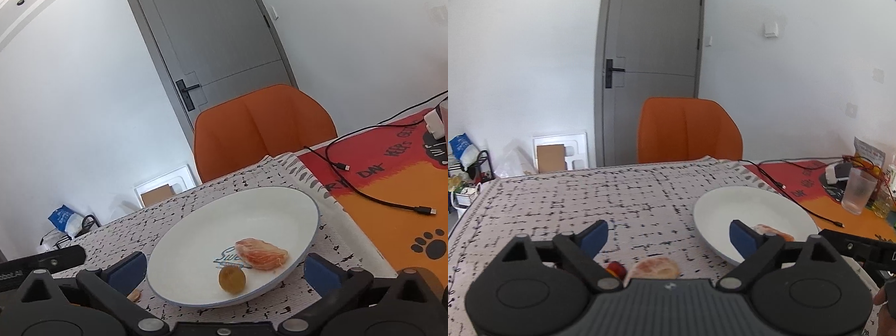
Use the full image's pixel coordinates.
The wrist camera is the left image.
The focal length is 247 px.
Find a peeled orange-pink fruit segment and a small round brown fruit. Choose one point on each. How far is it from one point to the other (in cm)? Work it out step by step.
Peeled orange-pink fruit segment: at (262, 253), depth ≈ 24.0 cm
Small round brown fruit: at (232, 279), depth ≈ 22.5 cm
Gap in the image plane ≈ 3.7 cm
Depth gap = 24.0 - 22.5 = 1.5 cm
Distance = sqrt(gap in the image plane^2 + depth gap^2) = sqrt(3.7^2 + 1.5^2) = 4.0 cm
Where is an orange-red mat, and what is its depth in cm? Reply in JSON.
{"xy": [393, 224], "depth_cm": 22.8}
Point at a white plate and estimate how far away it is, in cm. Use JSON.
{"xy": [283, 205], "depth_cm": 30.7}
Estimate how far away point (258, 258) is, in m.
0.239
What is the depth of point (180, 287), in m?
0.255
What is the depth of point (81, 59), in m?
1.443
